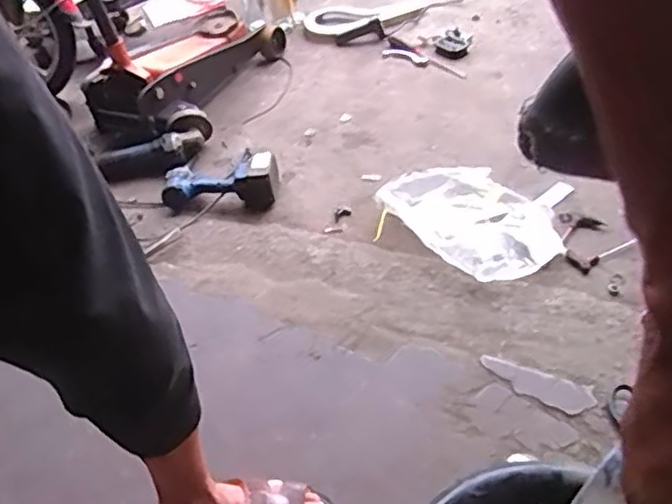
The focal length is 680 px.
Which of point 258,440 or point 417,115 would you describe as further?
point 417,115

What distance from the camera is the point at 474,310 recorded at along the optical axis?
3.704ft

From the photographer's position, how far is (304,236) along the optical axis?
1.334 meters

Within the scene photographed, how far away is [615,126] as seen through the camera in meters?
0.192

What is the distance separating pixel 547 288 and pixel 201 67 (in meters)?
1.050

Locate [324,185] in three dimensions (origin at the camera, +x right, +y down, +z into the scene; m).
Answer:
(-0.025, -0.145, 1.476)

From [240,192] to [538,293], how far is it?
0.638 meters

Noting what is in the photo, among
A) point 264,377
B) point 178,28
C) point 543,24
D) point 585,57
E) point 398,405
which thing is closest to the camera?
point 585,57

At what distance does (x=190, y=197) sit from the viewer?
4.680ft

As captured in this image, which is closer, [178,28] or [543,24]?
[543,24]

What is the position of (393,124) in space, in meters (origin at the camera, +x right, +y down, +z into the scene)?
(0.138, -0.306, 1.622)

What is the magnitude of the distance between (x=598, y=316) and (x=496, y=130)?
1.809 feet

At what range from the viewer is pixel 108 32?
1.483 metres

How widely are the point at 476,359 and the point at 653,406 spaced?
2.763 feet

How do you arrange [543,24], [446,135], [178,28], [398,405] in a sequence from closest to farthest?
1. [398,405]
2. [446,135]
3. [543,24]
4. [178,28]

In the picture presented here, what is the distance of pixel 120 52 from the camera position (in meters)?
1.533

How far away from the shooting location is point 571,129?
0.242 metres

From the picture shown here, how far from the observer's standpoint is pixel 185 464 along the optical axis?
0.768 metres

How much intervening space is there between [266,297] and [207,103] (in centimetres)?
69.6

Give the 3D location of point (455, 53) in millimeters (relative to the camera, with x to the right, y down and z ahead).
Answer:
(326, -542, 1847)

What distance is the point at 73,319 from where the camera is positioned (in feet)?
1.610

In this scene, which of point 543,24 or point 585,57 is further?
point 543,24

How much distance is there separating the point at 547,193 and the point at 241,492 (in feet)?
2.856
